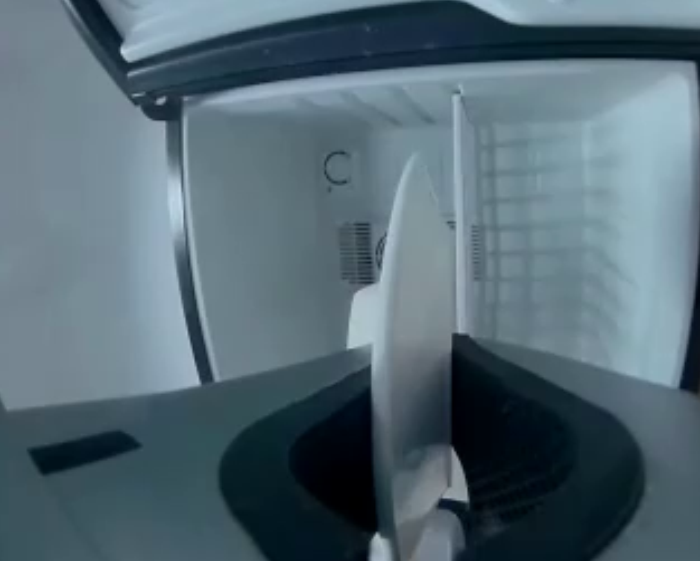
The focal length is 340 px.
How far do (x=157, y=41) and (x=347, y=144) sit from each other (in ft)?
0.94

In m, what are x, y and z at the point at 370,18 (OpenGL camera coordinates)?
(0.004, 0.129, -0.137)

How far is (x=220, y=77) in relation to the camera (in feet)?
0.66

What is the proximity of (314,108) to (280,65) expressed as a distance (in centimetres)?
9.5

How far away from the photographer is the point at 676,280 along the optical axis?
0.614 feet

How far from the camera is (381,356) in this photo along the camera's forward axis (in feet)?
0.30

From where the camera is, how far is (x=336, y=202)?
0.47m

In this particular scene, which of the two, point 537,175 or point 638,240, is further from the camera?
point 537,175

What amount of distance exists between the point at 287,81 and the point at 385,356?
0.22 meters

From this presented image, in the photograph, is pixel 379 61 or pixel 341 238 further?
pixel 341 238

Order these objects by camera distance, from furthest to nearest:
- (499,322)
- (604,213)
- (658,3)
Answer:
(499,322) → (604,213) → (658,3)

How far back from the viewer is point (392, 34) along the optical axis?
143 mm

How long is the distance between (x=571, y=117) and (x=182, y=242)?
1.422ft

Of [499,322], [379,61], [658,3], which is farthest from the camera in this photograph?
[499,322]

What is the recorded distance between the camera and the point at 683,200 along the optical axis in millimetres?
162

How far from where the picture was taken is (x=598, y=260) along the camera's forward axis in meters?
0.35

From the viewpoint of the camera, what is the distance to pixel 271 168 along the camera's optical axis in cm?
38.2

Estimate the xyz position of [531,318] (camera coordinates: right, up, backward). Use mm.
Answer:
(238, -62, -426)

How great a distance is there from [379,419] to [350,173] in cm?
40.1

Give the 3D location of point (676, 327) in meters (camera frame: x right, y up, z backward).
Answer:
(0.241, -0.056, -0.193)

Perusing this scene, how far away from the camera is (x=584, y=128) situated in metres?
0.31

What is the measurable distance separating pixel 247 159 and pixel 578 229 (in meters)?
0.40
